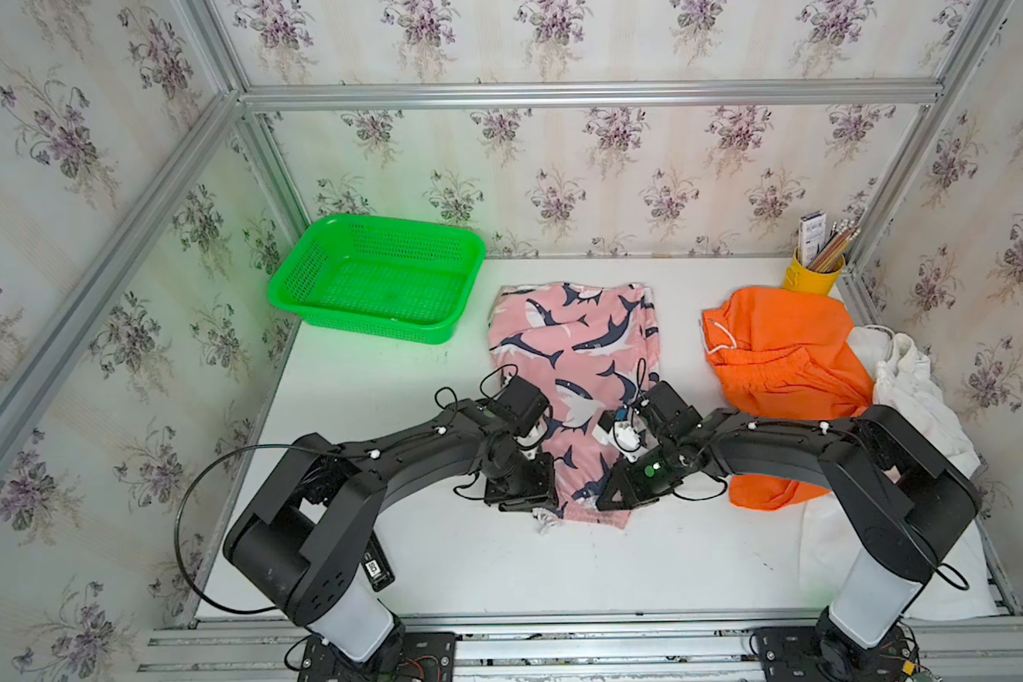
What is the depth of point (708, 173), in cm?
113.0
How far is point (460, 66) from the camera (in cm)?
96.5
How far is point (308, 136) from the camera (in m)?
1.053
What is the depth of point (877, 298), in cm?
121.3
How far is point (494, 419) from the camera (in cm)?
67.8
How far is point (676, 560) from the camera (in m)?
0.839
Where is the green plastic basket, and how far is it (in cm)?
(394, 279), 118.7 cm
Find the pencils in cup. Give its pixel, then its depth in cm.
(822, 246), 109.0 cm
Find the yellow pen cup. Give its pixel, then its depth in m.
(797, 276), 1.083 m
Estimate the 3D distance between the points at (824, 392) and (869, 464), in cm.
52.6
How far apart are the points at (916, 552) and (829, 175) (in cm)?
84.8
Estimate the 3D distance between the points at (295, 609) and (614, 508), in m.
0.491
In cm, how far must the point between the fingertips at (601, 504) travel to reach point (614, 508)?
4.0
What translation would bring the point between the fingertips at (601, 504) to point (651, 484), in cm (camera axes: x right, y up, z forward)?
6.6, 5.5, -8.1
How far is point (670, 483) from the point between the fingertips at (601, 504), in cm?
13.8
